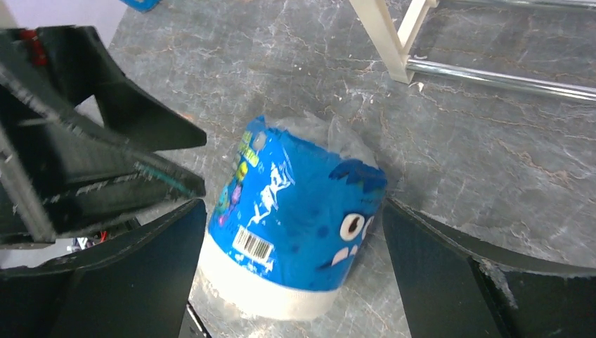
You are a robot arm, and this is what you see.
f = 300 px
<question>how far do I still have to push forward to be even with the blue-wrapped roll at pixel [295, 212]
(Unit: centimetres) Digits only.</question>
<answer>1.4</answer>
